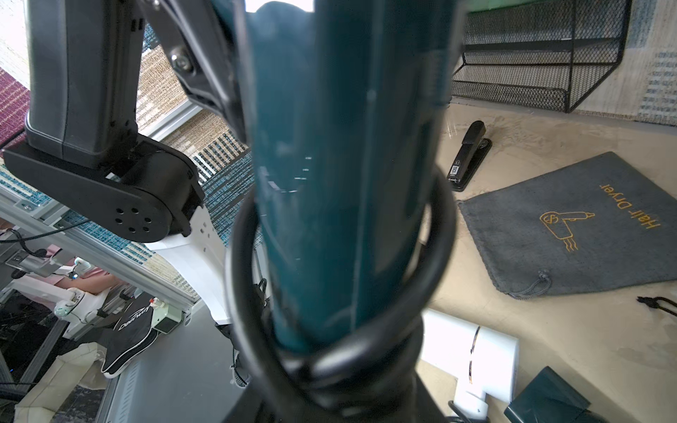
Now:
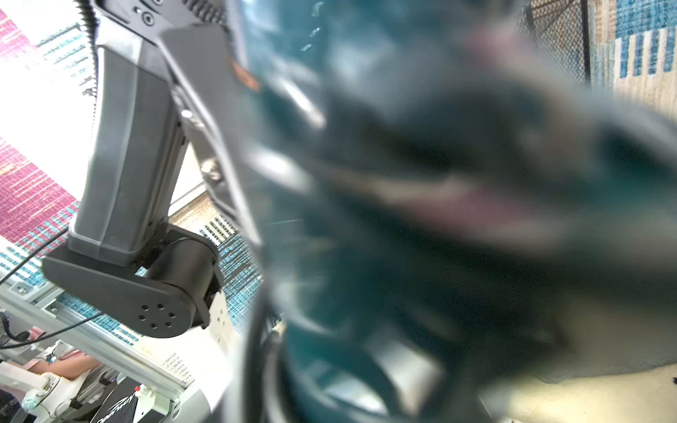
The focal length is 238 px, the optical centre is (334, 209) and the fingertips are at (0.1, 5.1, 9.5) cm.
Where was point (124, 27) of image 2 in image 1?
out of view
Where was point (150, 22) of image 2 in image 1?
out of view
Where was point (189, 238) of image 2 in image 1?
[164, 151]
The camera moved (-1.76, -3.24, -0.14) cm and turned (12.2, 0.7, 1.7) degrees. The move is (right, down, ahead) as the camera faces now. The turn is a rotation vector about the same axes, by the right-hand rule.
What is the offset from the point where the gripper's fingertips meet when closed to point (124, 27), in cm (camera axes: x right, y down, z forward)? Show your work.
Match in image 1: out of view, so can't triangulate
Depth by eye ≈ 14.2 cm
Right of the camera ≈ -12.6 cm
Down from the camera ≈ -10.2 cm
Offset = (right, down, depth) - fingertips = (-12.6, -10.2, 14.2) - (0.1, 5.1, 9.5) = (-12.7, -15.3, 4.7) cm
Is that point where the fingertips would close? no
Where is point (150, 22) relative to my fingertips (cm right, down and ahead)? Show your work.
Match in image 1: out of view, so can't triangulate
Depth by eye ≈ 14.1 cm
Right of the camera ≈ -11.0 cm
Down from the camera ≈ -10.4 cm
Offset = (right, down, depth) - fingertips = (-11.0, -10.4, 14.1) - (0.1, 5.1, 9.5) = (-11.1, -15.5, 4.6) cm
Is that point where the fingertips would close? no
